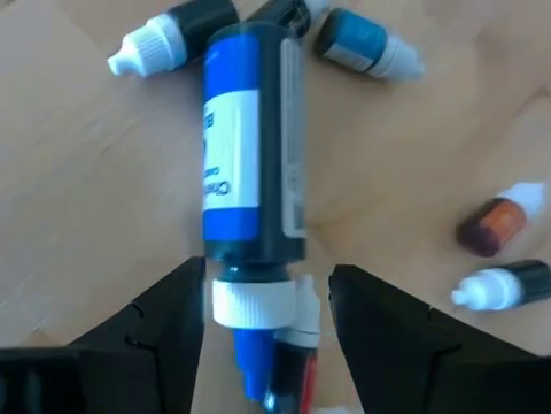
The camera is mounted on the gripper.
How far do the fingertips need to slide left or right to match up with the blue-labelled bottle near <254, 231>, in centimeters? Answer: left: 0.5cm
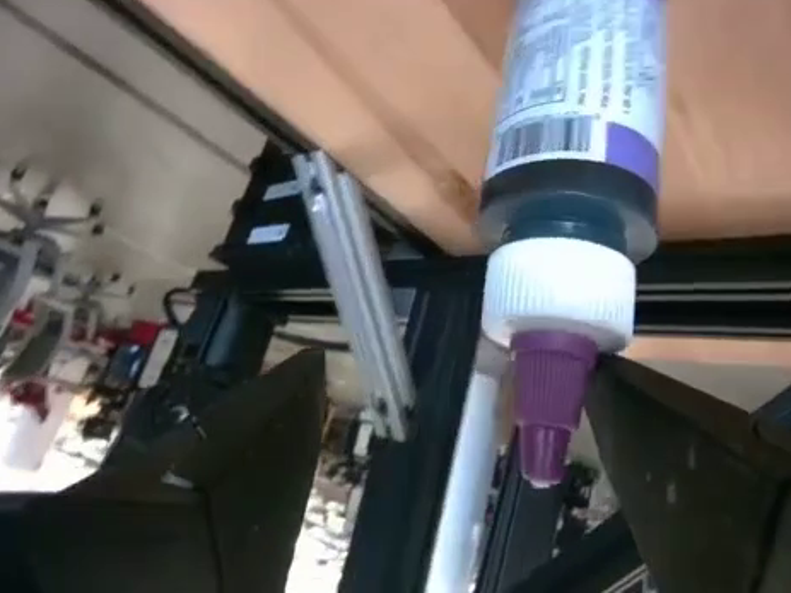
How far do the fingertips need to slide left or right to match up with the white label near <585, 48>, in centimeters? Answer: right: 2.4cm
